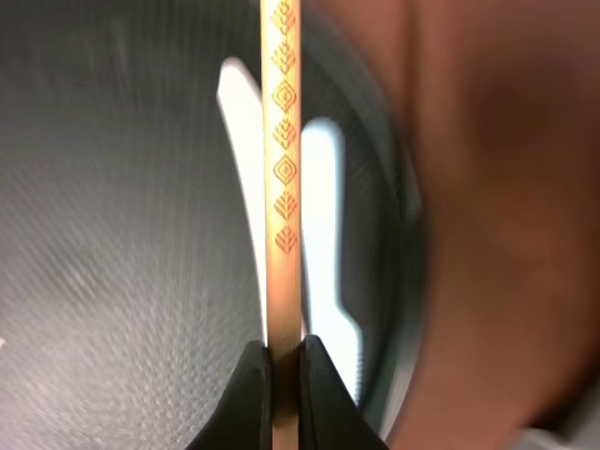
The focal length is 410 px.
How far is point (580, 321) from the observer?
22.5 centimetres

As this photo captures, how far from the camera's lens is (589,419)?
7.88 inches

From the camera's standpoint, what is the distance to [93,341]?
0.21 meters

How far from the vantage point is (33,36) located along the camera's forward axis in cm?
20.4

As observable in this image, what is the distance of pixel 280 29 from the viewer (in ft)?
0.27

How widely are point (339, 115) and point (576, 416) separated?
0.20 meters

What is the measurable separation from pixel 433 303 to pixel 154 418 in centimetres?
16.0

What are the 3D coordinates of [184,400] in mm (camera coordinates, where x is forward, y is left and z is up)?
(212, 61, -93)

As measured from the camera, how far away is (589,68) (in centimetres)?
22.4

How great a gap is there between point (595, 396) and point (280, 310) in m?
0.21

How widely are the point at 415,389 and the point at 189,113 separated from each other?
19.0 centimetres

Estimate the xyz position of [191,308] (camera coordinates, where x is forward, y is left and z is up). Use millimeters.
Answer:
(211, 57, -44)

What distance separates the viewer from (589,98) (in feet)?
0.74

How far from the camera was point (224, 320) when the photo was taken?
212mm

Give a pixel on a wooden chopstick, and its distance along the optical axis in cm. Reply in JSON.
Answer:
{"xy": [281, 188], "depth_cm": 8.3}
